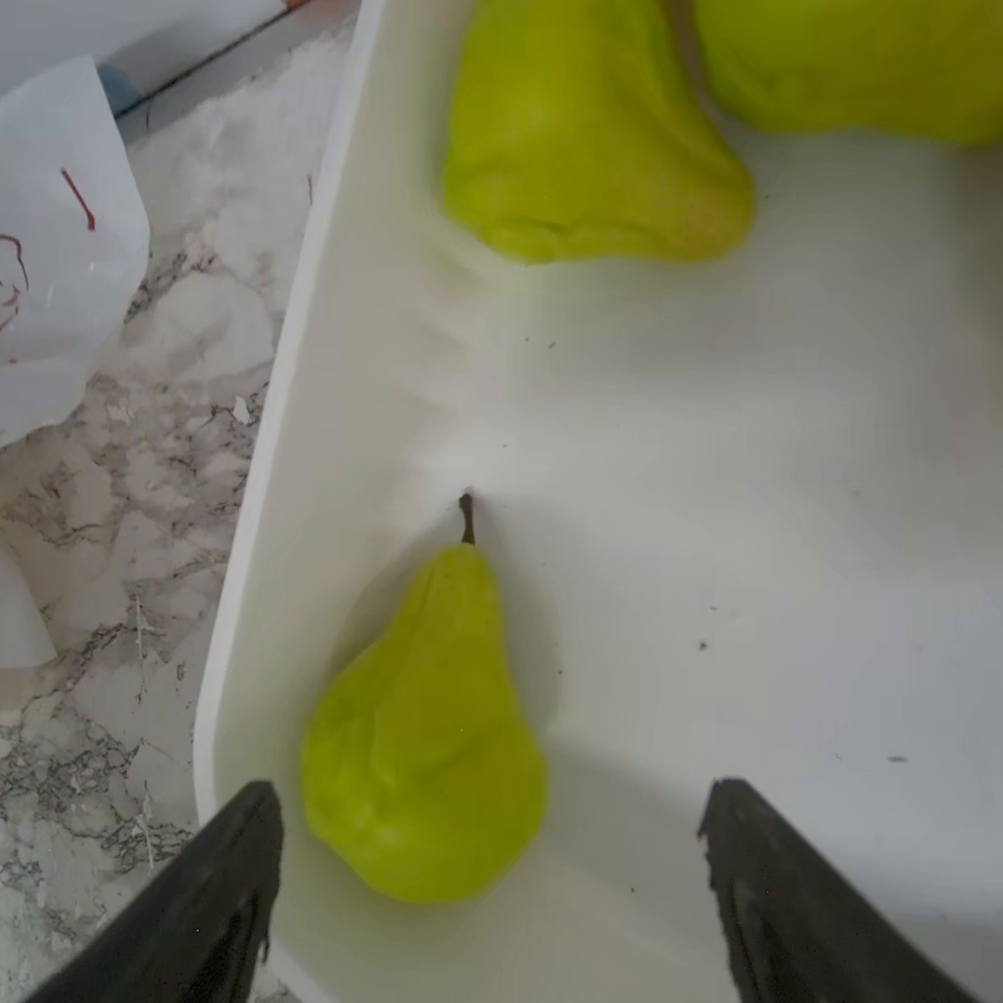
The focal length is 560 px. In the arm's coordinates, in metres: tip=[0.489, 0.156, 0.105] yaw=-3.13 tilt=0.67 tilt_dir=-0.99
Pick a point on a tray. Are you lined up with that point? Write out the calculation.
Tray: at (801, 520)
Where the gripper would land, going straight down: (596, 692)
Gap right in the image ≈ 0.059 m
Gap up in the image ≈ 0.050 m
Image right, in the arm's axes = (cos(yaw), sin(yaw)) = (cos(-3.13), sin(-3.13)) = (-1.000, -0.012)
Image up, in the arm's axes = (-sin(yaw), cos(yaw)) = (0.012, -1.000)
Move = gap right × image right + gap up × image up = 0.059 × (-1.000, -0.012) + 0.050 × (0.012, -1.000) = (-0.058, -0.051) m
Target = tip + move = (0.489, 0.156) + (-0.058, -0.051) = (0.431, 0.105) m
Distance to move = √((-0.058)² + (-0.051)²) = 0.077 m
Lined up (within 0.02 m)? 0.077 ≥ 0.02, so no
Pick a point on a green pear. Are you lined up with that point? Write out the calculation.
Green pear: at (429, 748)
Where the gripper would land, going straight down: (596, 692)
Gap right in the image ≈ -0.033 m
Gap up in the image ≈ -0.007 m
Image right, in the arm's axes = (cos(yaw), sin(yaw)) = (cos(-3.13), sin(-3.13)) = (-1.000, -0.012)
Image up, in the arm's axes = (-sin(yaw), cos(yaw)) = (0.012, -1.000)
Move = gap right × image right + gap up × image up = -0.033 × (-1.000, -0.012) + (-0.007) × (0.012, -1.000) = (0.033, 0.007) m
Target = tip + move = (0.489, 0.156) + (0.033, 0.007) = (0.522, 0.163) m
Distance to move = √(0.033² + 0.007²) = 0.034 m
Lined up (within 0.02 m)? 0.034 ≥ 0.02, so no
